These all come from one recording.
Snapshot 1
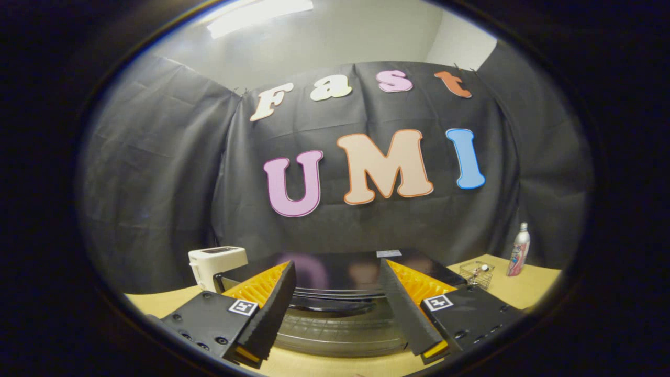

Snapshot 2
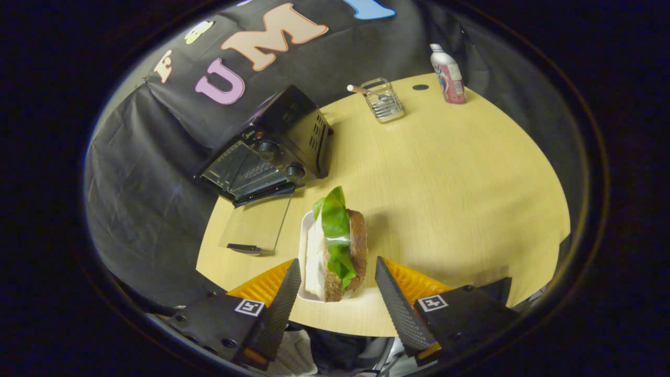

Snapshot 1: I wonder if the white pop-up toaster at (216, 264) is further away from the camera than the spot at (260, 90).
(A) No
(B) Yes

(A) No

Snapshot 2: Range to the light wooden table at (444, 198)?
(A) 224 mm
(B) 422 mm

(A) 224 mm

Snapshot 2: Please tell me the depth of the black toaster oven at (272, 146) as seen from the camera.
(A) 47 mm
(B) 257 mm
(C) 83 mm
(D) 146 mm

(B) 257 mm

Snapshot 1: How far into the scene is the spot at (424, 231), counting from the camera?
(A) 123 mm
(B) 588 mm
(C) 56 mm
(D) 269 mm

(B) 588 mm

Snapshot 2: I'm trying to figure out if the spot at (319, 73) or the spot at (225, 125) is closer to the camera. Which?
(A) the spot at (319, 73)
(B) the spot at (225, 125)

(A) the spot at (319, 73)

